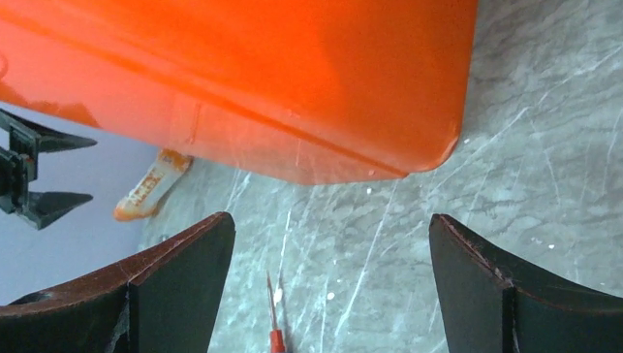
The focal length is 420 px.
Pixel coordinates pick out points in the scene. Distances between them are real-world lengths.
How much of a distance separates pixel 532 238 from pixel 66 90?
0.279 m

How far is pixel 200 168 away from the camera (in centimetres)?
69.6

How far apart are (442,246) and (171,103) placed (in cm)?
17.4

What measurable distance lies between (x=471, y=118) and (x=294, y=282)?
225 mm

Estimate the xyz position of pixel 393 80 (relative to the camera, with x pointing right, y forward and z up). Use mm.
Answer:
(51, 256, 59)

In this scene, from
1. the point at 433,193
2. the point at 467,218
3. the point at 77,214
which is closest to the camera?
the point at 467,218

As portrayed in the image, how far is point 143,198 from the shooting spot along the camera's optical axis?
77.7 centimetres

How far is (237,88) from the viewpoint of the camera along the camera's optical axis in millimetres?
214

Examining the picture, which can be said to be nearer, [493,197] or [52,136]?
[493,197]

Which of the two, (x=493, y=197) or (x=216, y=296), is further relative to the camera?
(x=493, y=197)

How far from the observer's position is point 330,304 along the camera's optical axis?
0.358 m

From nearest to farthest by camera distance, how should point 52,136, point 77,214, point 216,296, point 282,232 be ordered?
point 216,296
point 282,232
point 52,136
point 77,214

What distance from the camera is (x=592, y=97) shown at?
0.229 m

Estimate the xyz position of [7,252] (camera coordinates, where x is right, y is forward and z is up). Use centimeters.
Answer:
(-50.1, 73.8, -12.5)

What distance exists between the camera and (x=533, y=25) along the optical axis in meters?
0.274

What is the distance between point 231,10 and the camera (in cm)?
19.4

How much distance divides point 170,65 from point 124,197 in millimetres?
637

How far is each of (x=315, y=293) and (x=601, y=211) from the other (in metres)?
0.241

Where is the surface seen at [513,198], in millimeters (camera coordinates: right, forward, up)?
(126, 253, -14)

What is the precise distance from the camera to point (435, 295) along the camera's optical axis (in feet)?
0.911

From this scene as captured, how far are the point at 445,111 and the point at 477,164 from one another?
43 mm

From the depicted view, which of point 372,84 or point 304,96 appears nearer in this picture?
point 304,96

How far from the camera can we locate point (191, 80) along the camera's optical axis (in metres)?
0.209
